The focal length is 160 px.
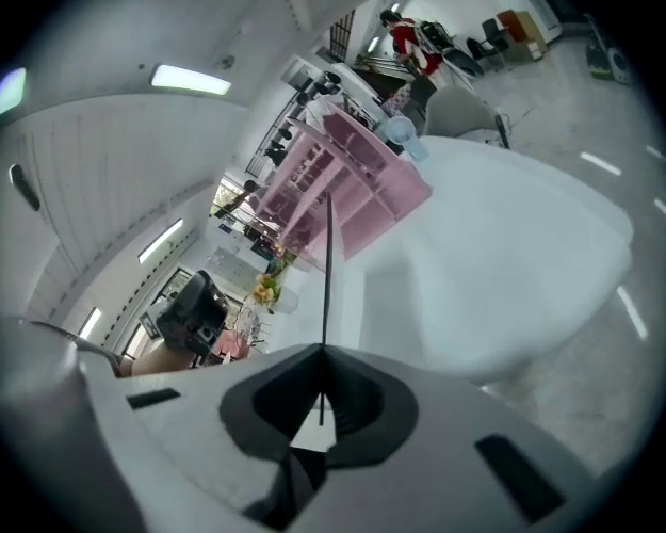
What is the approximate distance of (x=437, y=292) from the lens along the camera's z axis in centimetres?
19.8

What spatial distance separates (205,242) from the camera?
4.225m

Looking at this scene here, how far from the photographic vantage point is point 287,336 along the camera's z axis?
1.489 feet

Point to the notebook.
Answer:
(328, 267)

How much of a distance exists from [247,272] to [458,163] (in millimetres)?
5151

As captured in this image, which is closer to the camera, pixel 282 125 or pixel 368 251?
pixel 368 251

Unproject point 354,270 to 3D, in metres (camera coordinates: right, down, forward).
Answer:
(0.050, 0.009, 0.374)

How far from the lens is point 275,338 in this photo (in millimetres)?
506

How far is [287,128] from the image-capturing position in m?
2.209

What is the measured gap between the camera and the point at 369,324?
0.259m

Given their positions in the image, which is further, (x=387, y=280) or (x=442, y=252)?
(x=387, y=280)

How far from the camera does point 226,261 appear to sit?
416.0cm

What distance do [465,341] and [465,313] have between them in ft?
0.106

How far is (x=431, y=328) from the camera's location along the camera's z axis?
0.591 ft

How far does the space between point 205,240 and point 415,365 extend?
5.894m

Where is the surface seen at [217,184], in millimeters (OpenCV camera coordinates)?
(-2802, -2029, 3197)

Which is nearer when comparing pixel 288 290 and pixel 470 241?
pixel 470 241

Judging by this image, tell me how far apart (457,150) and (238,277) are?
4.962m

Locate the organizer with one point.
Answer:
[351,198]
